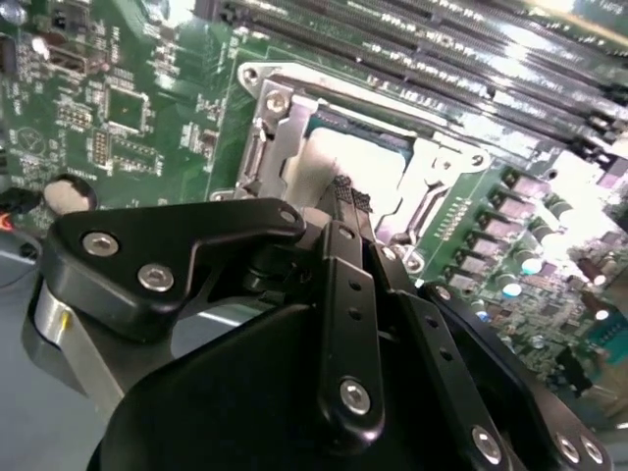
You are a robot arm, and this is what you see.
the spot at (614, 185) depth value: 157 mm
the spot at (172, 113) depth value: 155 mm
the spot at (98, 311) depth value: 69 mm
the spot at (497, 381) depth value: 95 mm
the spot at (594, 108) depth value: 138 mm
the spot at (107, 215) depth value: 80 mm
